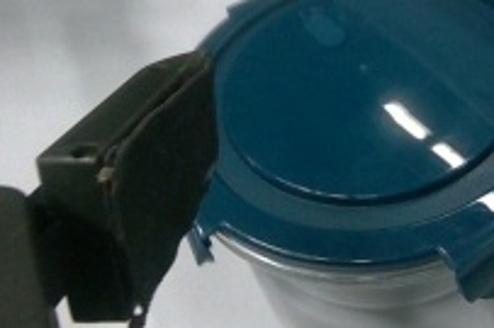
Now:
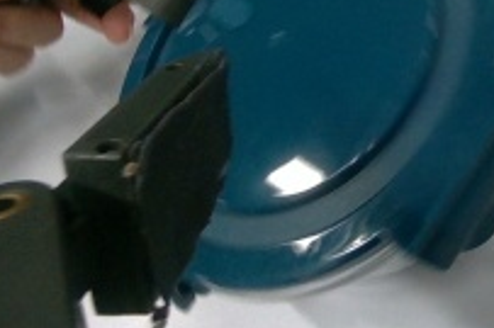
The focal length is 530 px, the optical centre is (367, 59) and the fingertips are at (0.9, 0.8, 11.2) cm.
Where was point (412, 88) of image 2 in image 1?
[482, 149]
